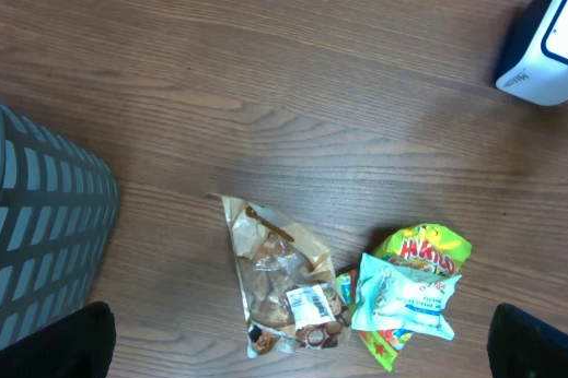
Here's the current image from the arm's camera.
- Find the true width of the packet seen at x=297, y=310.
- 10.5 centimetres.
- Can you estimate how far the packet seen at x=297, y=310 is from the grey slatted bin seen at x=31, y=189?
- 27.3 centimetres.
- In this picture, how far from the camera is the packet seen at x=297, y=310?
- 39.1 centimetres.
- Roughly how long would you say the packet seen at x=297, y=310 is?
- 15.8 centimetres.
